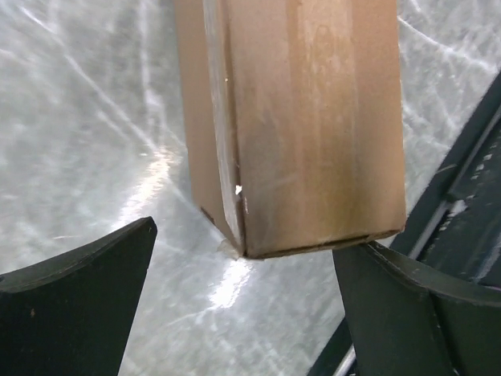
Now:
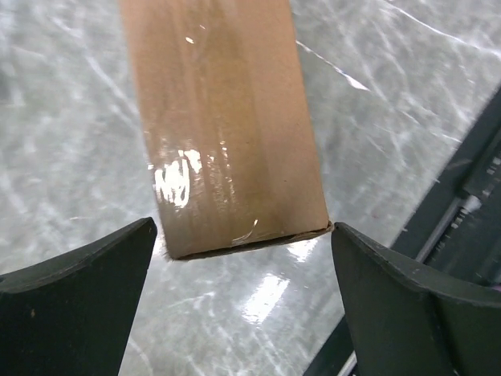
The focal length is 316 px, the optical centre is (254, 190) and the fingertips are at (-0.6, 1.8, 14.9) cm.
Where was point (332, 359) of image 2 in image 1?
[330, 360]
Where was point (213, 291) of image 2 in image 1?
[215, 305]
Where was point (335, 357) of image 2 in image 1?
[332, 359]
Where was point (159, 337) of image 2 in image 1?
[160, 356]
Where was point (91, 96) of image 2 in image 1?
[71, 101]
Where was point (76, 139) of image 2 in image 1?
[57, 149]
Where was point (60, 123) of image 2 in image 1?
[36, 131]
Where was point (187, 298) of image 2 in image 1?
[188, 314]
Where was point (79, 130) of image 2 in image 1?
[59, 139]
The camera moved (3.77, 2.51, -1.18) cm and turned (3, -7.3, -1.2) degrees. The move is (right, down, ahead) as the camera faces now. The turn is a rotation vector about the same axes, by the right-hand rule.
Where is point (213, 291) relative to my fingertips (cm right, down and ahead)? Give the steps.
Match in image 1: (215, 305)
Lens distortion: small
With the camera's turn undone = (215, 305) rotated by (-3, 7.3, 1.2) degrees = (252, 323)
Parallax in x = 252 - 213 = 39 px
Pixels from centre = 252 - 254 = -2 px
Depth = (focal length × move right - pixels from centre × move ahead) / parallax = (316 × 3.77 - (-2) × (-1.18)) / 39 = (1191.32 - 2.36) / 39 = 1188.96 / 39 = 30.5 cm
Right of the camera = (x - centre x) × depth / focal length = (213 - 254) × 30.5 / 316 = -4.0 cm
Down from the camera = (y - centre y) × depth / focal length = (291 - 190) × 30.5 / 316 = 9.7 cm
From the fingertips = (right, down, depth) - fingertips = (-4.0, 9.7, 30.5) - (-0.6, 1.8, 14.9) = (-3.4, 7.9, 15.6) cm
Between the fingers? no
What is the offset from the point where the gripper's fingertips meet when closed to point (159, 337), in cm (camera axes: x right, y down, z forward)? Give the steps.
Match in image 1: (160, 356)
Lens distortion: small
With the camera's turn undone = (160, 356) rotated by (-3, 7.3, 1.2) degrees = (197, 371)
Parallax in x = 197 - 159 = 38 px
Pixels from centre = 197 - 254 = -57 px
Depth = (focal length × move right - pixels from centre × move ahead) / parallax = (316 × 3.77 - (-57) × (-1.18)) / 38 = (1191.32 - 67.26) / 38 = 1124.06 / 38 = 29.6 cm
Right of the camera ≈ -9.0 cm
Down from the camera ≈ 13.9 cm
From the fingertips = (right, down, depth) - fingertips = (-9.0, 13.9, 29.6) - (-0.6, 1.8, 14.9) = (-8.4, 12.1, 14.7) cm
Between the fingers? no
